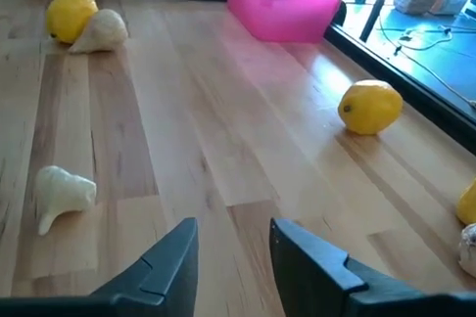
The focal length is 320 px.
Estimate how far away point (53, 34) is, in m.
0.357
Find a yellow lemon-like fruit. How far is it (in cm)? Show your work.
Location: (372, 102)
Edge pixels: (347, 128), (390, 86)
Span in pixels = sqrt((390 - 347)**2 + (128 - 86)**2) = 60 px
Real span ~ 5.3 cm
Distance = focal length * real span / span in pixels = 320 * 5.3 / 60 = 28.3 cm
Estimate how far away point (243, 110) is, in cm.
32.2
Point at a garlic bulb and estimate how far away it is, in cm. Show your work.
Location: (65, 192)
Edge pixels: (35, 201), (95, 195)
Span in pixels = sqrt((95 - 35)**2 + (201 - 195)**2) = 60 px
Real span ~ 3.6 cm
Distance = focal length * real span / span in pixels = 320 * 3.6 / 60 = 19.2 cm
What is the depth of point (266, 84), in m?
0.370
